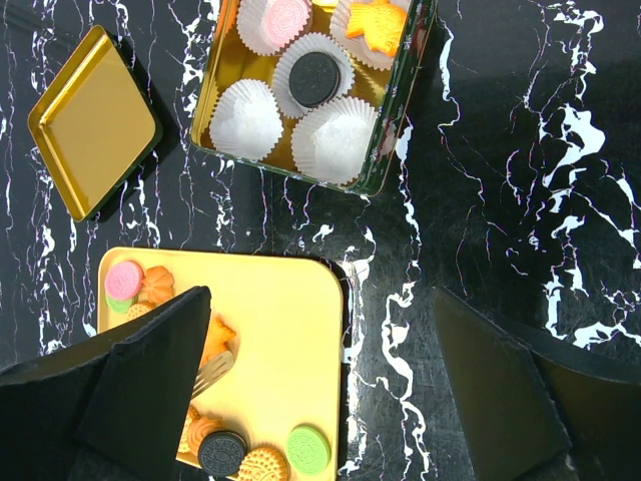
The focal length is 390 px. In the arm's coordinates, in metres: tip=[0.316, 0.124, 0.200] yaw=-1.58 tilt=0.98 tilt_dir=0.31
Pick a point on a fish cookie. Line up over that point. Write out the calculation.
Fish cookie: at (379, 20)
Going straight down, the gripper lands at: (420, 276)
Gap right in the image ≈ -0.022 m
Gap up in the image ≈ 0.201 m
Image right, in the arm's axes = (cos(yaw), sin(yaw)) = (cos(-1.58), sin(-1.58)) = (-0.009, -1.000)
Image up, in the arm's axes = (-sin(yaw), cos(yaw)) = (1.000, -0.009)
Move = gap right × image right + gap up × image up = -0.022 × (-0.009, -1.000) + 0.201 × (1.000, -0.009) = (0.201, 0.020) m
New position = tip + move = (0.316, 0.124) + (0.201, 0.020) = (0.517, 0.144) m
Length of the move = √(0.201² + 0.020²) = 0.202 m
Already lined up (within 0.02 m)? 0.202 ≥ 0.02, so no
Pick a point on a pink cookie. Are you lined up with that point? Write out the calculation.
Pink cookie: at (123, 281)
Going straight down, the gripper lands at: (420, 276)
Gap right in the image ≈ -0.325 m
Gap up in the image ≈ -0.009 m
Image right, in the arm's axes = (cos(yaw), sin(yaw)) = (cos(-1.58), sin(-1.58)) = (-0.009, -1.000)
Image up, in the arm's axes = (-sin(yaw), cos(yaw)) = (1.000, -0.009)
Move = gap right × image right + gap up × image up = -0.325 × (-0.009, -1.000) + (-0.009) × (1.000, -0.009) = (-0.006, 0.325) m
New position = tip + move = (0.316, 0.124) + (-0.006, 0.325) = (0.310, 0.449) m
Length of the move = √((-0.006)² + 0.325²) = 0.325 m
Lined up (within 0.02 m)? 0.325 ≥ 0.02, so no
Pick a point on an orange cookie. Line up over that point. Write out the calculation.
Orange cookie: at (263, 463)
Going straight down, the gripper lands at: (420, 276)
Gap right in the image ≈ -0.145 m
Gap up in the image ≈ -0.176 m
Image right, in the arm's axes = (cos(yaw), sin(yaw)) = (cos(-1.58), sin(-1.58)) = (-0.009, -1.000)
Image up, in the arm's axes = (-sin(yaw), cos(yaw)) = (1.000, -0.009)
Move = gap right × image right + gap up × image up = -0.145 × (-0.009, -1.000) + (-0.176) × (1.000, -0.009) = (-0.175, 0.147) m
New position = tip + move = (0.316, 0.124) + (-0.175, 0.147) = (0.141, 0.271) m
Length of the move = √((-0.175)² + 0.147²) = 0.229 m
Already lined up (within 0.02 m)? 0.229 ≥ 0.02, so no
